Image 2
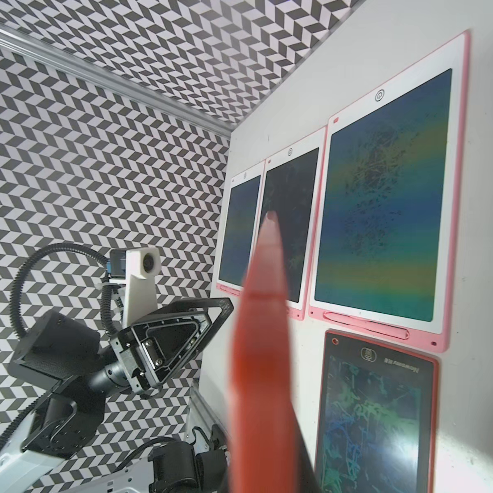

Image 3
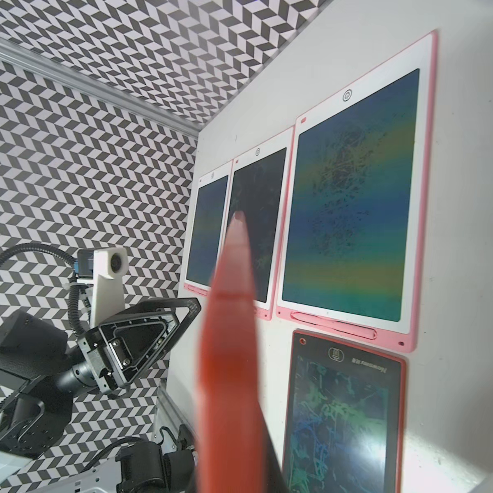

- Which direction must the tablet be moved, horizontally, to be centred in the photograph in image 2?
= left
